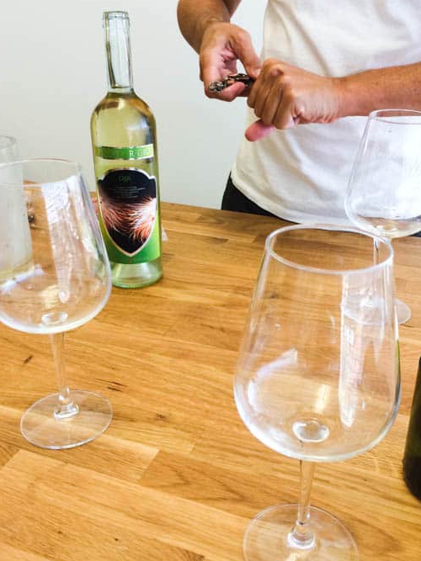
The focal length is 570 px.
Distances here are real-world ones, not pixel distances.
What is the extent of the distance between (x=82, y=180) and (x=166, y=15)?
1618mm

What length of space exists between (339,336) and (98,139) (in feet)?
1.63

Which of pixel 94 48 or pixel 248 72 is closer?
pixel 248 72

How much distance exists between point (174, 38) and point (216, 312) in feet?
4.86

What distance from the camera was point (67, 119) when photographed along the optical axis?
219cm

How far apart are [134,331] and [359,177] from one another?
312 mm

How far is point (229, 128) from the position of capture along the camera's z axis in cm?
196

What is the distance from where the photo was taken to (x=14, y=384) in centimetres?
56

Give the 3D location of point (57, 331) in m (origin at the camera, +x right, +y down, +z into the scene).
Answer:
(-0.12, 0.04, 0.47)

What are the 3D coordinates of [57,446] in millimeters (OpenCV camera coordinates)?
(-128, 138, 483)

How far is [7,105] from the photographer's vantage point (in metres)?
2.27

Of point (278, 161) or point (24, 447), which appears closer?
point (24, 447)

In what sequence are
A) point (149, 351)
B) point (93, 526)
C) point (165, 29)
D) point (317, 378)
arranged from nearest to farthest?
point (317, 378)
point (93, 526)
point (149, 351)
point (165, 29)

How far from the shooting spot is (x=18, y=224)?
1.45 feet

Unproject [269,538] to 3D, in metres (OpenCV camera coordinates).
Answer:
(0.04, 0.18, 0.40)

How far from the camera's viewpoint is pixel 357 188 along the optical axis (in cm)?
66

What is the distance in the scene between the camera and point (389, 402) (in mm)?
327

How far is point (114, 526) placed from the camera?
0.41m

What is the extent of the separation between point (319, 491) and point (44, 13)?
2065 millimetres

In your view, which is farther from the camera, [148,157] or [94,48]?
[94,48]

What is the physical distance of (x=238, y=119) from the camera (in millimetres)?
1924

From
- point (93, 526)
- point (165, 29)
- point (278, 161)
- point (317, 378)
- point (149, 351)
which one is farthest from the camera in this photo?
point (165, 29)

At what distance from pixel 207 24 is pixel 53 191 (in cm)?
74
